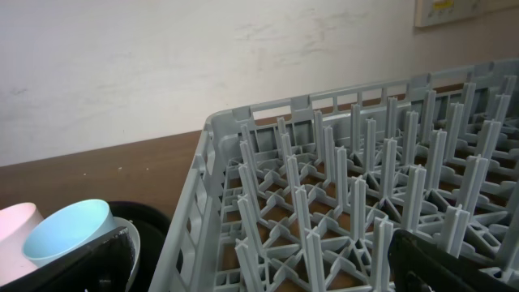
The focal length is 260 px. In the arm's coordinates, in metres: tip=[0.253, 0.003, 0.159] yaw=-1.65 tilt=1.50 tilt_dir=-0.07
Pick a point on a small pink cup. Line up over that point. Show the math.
Small pink cup: pixel (20, 216)
Going straight down, the gripper lands: below the picture
Error right in the picture ~ -0.293 m
Error up in the picture ~ 0.155 m
Picture right, in the arm's axes = (cos(yaw), sin(yaw)) = (cos(-1.65), sin(-1.65)) = (-0.079, -0.997)
Picture up, in the arm's axes = (-sin(yaw), cos(yaw)) = (0.997, -0.079)
Move = error right * picture right + error up * picture up = -0.293 * (-0.079, -0.997) + 0.155 * (0.997, -0.079) = (0.178, 0.280) m
Target = tip + move = (0.253, 0.003) + (0.178, 0.280) = (0.431, 0.283) m
Distance to move = sqrt(0.178**2 + 0.280**2) = 0.332 m
Lined up before the move (within 0.02 m)? 0.332 >= 0.02, so no
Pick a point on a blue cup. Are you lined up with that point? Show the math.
Blue cup: pixel (83, 220)
Going straight down, the gripper lands: below the picture
Error right in the picture ~ -0.212 m
Error up in the picture ~ 0.144 m
Picture right, in the arm's axes = (cos(yaw), sin(yaw)) = (cos(-1.65), sin(-1.65)) = (-0.079, -0.997)
Picture up, in the arm's axes = (-sin(yaw), cos(yaw)) = (0.997, -0.079)
Move = error right * picture right + error up * picture up = -0.212 * (-0.079, -0.997) + 0.144 * (0.997, -0.079) = (0.160, 0.200) m
Target = tip + move = (0.253, 0.003) + (0.160, 0.200) = (0.413, 0.203) m
Distance to move = sqrt(0.160**2 + 0.200**2) = 0.256 m
Lined up (within 0.02 m)? 0.256 >= 0.02, so no
